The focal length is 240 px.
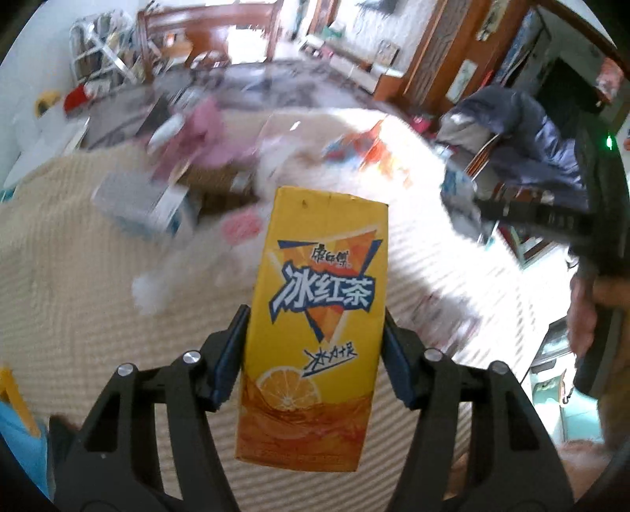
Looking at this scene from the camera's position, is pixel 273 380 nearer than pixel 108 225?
Yes

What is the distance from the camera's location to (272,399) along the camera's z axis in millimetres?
83

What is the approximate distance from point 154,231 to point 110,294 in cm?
8.3

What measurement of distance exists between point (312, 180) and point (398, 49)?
292.4cm

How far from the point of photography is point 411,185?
1.085ft

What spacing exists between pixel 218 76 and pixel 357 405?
63.0cm

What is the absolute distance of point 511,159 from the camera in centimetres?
50.2

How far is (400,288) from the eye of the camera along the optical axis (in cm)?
23.8

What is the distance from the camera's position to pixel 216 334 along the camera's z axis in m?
0.087

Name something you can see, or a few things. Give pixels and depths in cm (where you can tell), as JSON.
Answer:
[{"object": "striped tablecloth", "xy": [79, 295]}, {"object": "yellow iced-tea carton", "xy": [315, 315], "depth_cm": 9.4}, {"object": "blue-white carton", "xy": [146, 209], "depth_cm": 16.6}]

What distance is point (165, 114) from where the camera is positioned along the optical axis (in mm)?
212

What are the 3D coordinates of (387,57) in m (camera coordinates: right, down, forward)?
(0.885, -2.261, 2.145)

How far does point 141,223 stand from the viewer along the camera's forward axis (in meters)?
0.163

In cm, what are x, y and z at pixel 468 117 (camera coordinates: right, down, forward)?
(48.3, -40.2, 56.2)

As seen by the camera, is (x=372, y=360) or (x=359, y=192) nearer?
(x=372, y=360)

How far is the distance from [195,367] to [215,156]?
0.783 ft

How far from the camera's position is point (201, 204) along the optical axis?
0.231 m

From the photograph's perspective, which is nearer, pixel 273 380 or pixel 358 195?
pixel 273 380
